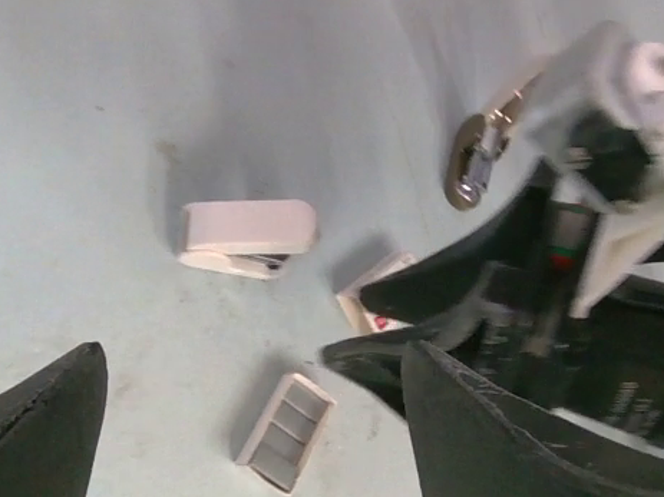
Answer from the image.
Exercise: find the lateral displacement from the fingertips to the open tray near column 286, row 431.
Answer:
Measured sideways from the fingers, the position of the open tray is 0.014 meters right.
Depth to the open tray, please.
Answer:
The depth at the open tray is 0.319 meters.
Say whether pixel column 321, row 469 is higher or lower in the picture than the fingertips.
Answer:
In the picture, pixel column 321, row 469 appears lower than the fingertips.
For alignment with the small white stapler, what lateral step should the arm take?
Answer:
I need to move sideways to line up with the small white stapler, and the move is 0.004 meters left.
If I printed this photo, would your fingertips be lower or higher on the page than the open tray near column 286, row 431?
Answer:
The fingertips are higher in the photo.
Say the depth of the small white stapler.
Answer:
The small white stapler lies at roughly 0.286 meters from the camera.
